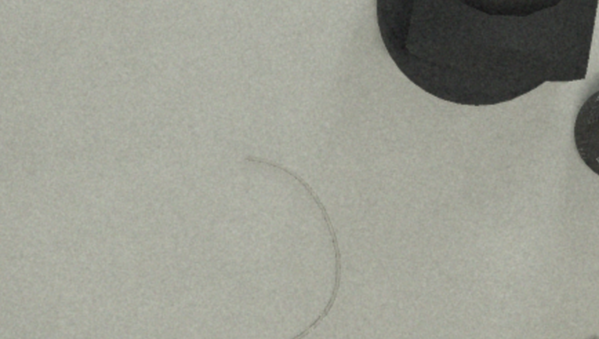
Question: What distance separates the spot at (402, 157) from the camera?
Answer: 80 cm

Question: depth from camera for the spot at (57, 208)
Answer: 80 cm

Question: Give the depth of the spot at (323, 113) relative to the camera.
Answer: 80 cm

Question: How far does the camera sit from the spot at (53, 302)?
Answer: 79 cm

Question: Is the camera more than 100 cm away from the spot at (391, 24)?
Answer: no

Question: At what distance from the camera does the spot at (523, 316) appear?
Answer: 80 cm

